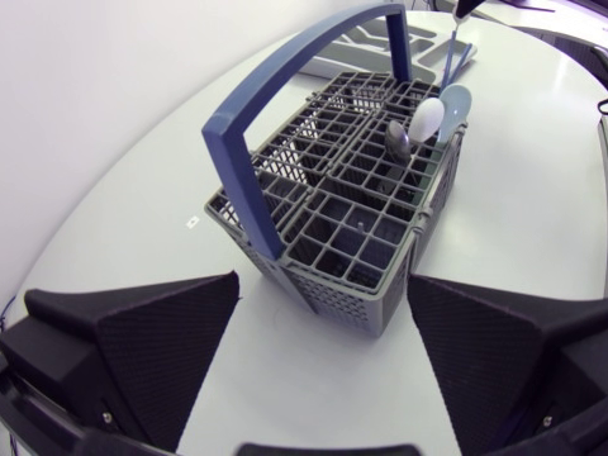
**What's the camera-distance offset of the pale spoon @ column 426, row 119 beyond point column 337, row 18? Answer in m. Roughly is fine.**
around 0.04m

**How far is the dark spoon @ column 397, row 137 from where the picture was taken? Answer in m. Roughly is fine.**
around 0.17m

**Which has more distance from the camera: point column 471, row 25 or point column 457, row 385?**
point column 471, row 25

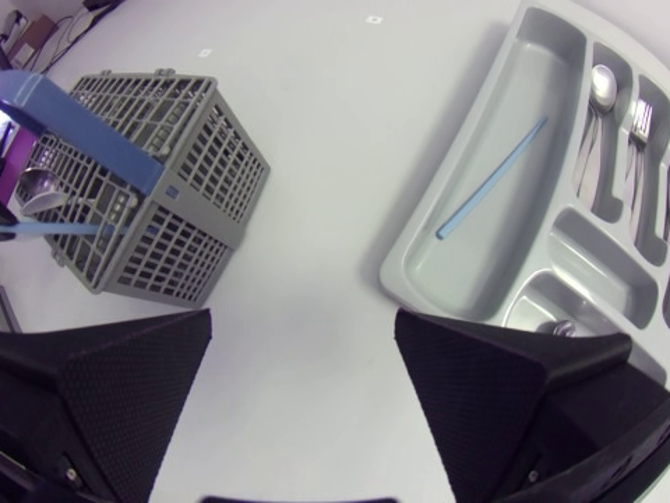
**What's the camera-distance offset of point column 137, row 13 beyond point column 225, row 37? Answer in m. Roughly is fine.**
around 0.12m

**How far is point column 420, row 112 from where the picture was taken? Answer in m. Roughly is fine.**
around 0.27m

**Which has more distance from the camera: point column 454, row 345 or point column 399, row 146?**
point column 399, row 146

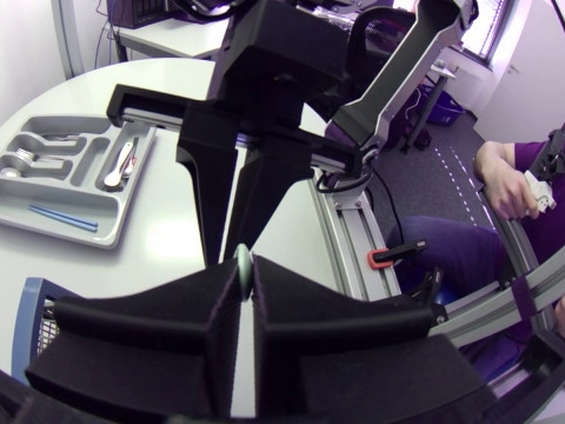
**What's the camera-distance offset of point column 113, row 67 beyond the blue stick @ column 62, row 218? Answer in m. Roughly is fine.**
around 0.31m

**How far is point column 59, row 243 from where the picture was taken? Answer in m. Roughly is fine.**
around 0.32m

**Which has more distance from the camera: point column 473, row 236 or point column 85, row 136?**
point column 473, row 236

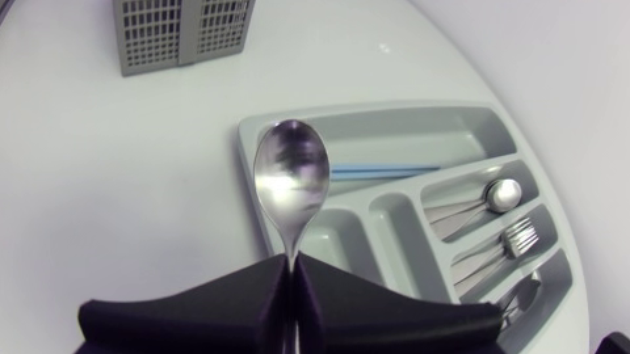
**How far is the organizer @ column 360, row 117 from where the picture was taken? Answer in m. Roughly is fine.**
around 0.27m

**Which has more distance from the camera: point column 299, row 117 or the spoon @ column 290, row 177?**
point column 299, row 117

